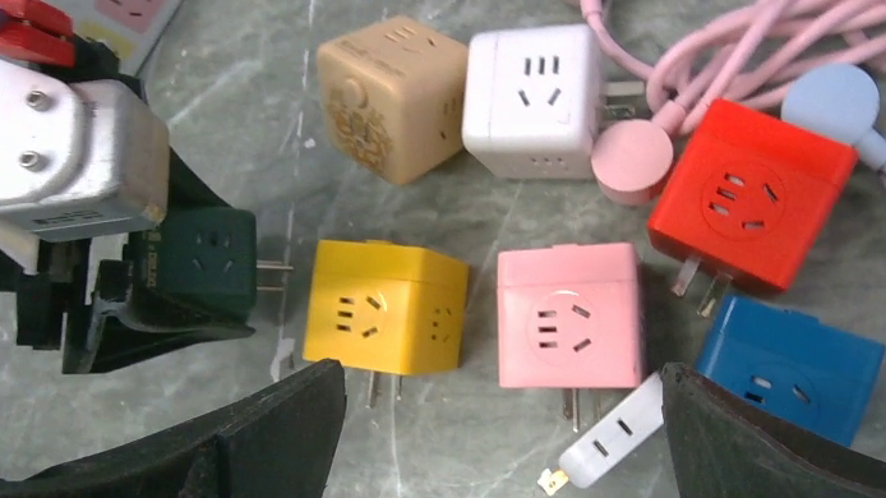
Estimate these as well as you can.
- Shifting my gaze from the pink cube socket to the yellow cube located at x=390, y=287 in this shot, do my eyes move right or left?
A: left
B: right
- A
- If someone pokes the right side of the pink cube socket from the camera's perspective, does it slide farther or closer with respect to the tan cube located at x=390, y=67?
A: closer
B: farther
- A
